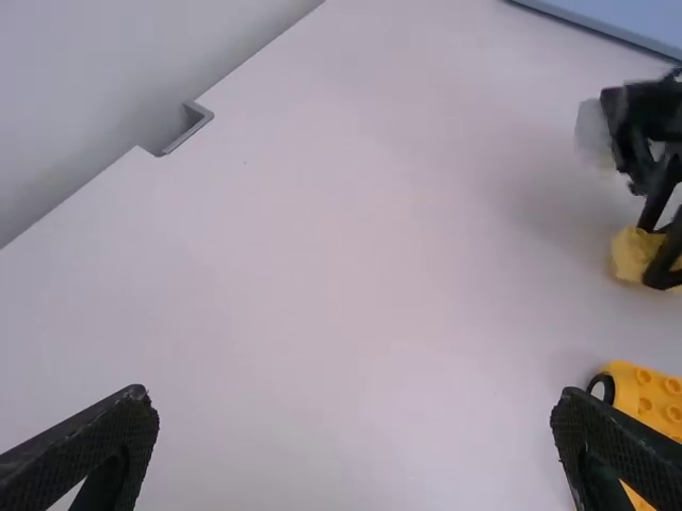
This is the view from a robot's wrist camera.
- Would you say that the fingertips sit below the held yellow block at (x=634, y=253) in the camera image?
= yes
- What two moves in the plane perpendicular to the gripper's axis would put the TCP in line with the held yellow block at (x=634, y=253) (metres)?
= right by 0.193, down by 0.047
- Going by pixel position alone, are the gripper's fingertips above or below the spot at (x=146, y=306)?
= below
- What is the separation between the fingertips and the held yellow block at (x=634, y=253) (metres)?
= 0.270
